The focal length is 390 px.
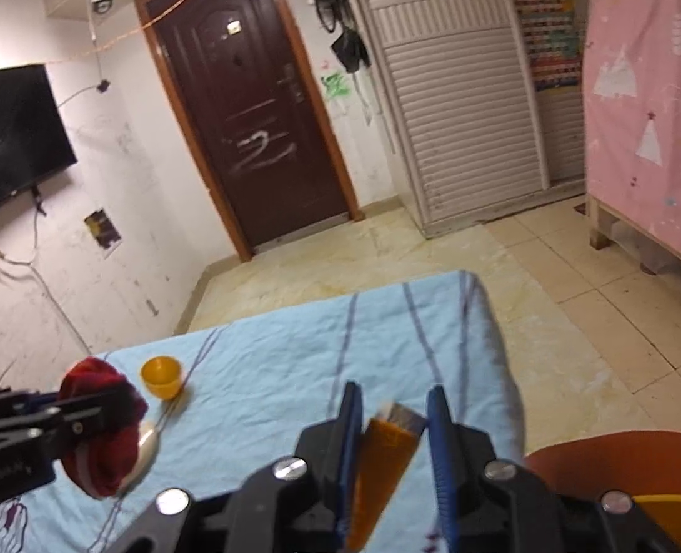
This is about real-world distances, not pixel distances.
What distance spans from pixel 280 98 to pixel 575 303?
201.8cm

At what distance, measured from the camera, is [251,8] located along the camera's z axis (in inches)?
76.23

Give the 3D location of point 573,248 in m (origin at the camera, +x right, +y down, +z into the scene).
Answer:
(1.044, -0.145, 1.510)

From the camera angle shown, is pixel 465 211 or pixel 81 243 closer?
pixel 81 243

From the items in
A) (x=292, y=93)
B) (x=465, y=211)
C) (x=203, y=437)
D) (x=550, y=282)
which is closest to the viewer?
(x=203, y=437)

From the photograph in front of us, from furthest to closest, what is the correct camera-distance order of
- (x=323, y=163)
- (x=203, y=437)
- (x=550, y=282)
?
(x=323, y=163)
(x=550, y=282)
(x=203, y=437)

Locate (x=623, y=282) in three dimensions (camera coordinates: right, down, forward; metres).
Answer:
(1.098, 0.002, 1.213)

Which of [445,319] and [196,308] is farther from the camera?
[196,308]

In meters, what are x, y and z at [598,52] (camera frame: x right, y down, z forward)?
(0.912, -0.878, 1.015)

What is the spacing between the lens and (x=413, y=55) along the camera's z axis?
5.147 ft

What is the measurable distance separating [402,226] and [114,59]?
2.238 meters

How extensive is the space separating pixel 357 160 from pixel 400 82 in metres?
0.824

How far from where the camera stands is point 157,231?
218.4cm

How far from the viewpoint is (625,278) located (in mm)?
1226

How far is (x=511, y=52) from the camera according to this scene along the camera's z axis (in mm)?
1546

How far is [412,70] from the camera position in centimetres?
160.3

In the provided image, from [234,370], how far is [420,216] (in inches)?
69.53

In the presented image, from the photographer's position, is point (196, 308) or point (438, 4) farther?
point (196, 308)

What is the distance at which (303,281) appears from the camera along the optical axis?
6.954ft

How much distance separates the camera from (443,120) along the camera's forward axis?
5.645ft

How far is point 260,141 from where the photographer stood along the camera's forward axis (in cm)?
235.5

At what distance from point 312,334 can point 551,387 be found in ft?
3.202

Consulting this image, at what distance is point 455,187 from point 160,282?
1.705 metres
